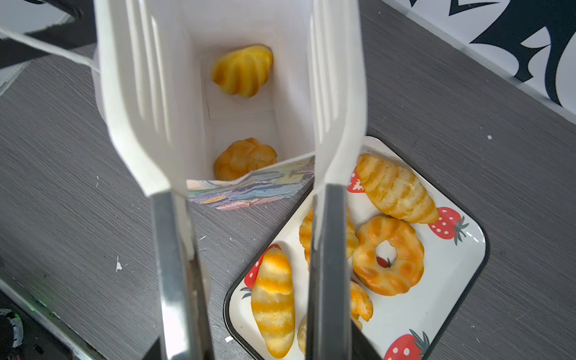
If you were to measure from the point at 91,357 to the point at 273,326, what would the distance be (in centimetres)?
26.5

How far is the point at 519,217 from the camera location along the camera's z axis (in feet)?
1.461

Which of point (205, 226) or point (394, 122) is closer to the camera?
point (205, 226)

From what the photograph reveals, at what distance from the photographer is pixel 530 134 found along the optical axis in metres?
0.470

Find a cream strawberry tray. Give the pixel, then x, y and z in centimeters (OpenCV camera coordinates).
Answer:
(433, 293), at (21.6, 15.9, 40.6)

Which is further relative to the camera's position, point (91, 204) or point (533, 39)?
point (533, 39)

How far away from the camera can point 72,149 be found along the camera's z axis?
36.3 cm

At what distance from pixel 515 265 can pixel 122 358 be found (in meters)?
0.604

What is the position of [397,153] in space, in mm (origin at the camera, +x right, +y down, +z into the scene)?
(177, -41, 433)

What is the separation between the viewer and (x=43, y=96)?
367 mm

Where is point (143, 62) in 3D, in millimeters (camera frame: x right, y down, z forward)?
(-44, -33, 70)

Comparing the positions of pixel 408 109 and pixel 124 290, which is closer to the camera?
pixel 124 290

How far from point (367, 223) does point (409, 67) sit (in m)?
0.274

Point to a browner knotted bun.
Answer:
(244, 157)

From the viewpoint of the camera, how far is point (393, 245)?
39.4 centimetres

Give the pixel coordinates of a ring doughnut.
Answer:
(387, 254)

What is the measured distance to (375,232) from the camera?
1.248 ft

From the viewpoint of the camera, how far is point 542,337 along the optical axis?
1.384ft

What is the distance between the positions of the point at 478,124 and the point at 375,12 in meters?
0.257

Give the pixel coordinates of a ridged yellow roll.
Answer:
(242, 70)

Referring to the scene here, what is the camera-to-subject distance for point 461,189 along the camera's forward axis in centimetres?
43.9
